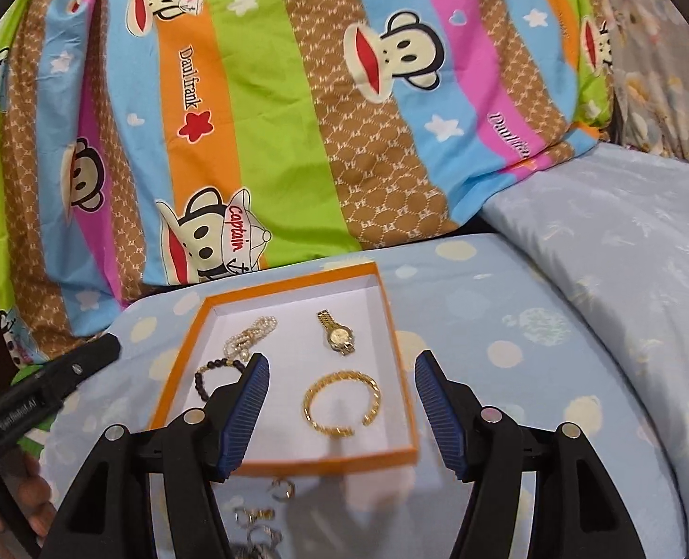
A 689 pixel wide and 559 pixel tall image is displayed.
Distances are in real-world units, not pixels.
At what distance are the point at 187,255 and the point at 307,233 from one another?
222 millimetres

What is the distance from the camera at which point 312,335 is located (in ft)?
0.921

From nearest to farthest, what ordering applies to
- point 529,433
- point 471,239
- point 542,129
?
point 529,433
point 471,239
point 542,129

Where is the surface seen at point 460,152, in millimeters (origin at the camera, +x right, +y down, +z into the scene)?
(191, -209, 420)

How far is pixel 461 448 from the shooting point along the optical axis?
0.064 m

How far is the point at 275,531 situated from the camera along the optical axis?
0.133 metres

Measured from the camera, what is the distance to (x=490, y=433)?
64mm

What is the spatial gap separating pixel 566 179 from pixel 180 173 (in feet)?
2.157

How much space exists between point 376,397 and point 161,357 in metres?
0.265

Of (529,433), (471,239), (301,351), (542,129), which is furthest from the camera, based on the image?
(542,129)

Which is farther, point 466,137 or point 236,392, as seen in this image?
point 466,137

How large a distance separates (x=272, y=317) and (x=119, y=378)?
22.9 cm

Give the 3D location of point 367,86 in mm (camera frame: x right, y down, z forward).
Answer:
(41, -341, 433)

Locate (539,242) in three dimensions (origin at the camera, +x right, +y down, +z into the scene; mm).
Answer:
(214, -42, 268)

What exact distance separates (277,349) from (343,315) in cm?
7.4

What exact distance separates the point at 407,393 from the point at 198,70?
61.8 centimetres

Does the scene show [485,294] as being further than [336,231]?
No

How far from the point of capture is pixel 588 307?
0.636ft

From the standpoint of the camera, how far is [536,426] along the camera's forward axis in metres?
0.152

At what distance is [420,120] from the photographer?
1.418 ft

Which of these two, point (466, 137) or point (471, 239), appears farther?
point (466, 137)

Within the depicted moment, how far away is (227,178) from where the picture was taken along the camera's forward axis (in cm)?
44.4

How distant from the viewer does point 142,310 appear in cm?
39.9
